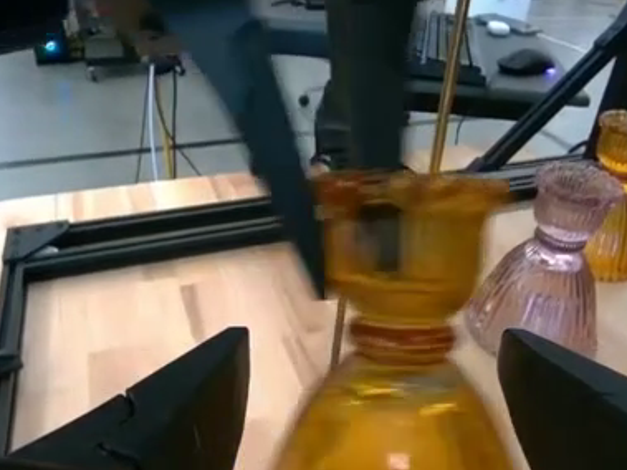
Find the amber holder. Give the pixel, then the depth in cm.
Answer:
[399,368], 10.3 cm

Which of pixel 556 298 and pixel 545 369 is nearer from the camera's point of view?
pixel 545 369

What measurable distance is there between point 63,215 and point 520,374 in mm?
676

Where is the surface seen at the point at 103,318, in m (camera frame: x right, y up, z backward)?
(-0.212, -0.085, -0.544)

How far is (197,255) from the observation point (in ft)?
2.004

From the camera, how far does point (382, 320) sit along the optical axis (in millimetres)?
105

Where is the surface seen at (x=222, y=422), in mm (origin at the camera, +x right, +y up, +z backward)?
(-15, -31, -86)

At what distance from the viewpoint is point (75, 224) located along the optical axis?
62.3 centimetres

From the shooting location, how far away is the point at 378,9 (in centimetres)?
12.6

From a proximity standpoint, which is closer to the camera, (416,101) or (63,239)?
(63,239)

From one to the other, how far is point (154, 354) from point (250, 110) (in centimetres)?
43.0

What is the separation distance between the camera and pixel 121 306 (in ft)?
1.825

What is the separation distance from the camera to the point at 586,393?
0.075 metres

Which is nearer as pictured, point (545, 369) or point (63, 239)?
point (545, 369)

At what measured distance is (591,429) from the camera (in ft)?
0.242

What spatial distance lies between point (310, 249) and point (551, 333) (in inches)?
7.40

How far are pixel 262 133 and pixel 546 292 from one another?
19.0 centimetres

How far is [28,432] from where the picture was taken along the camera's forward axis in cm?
42.7
